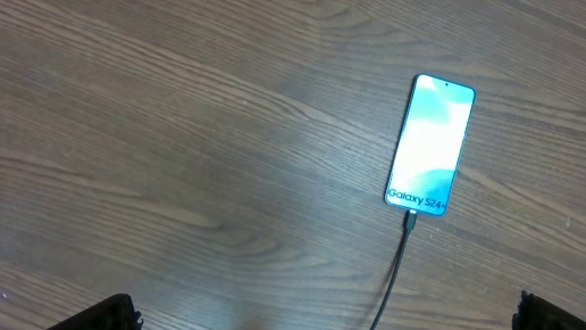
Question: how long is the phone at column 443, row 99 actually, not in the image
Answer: 6.1 inches

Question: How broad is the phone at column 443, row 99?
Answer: 2.8 inches

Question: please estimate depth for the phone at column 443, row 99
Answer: 16.9 inches

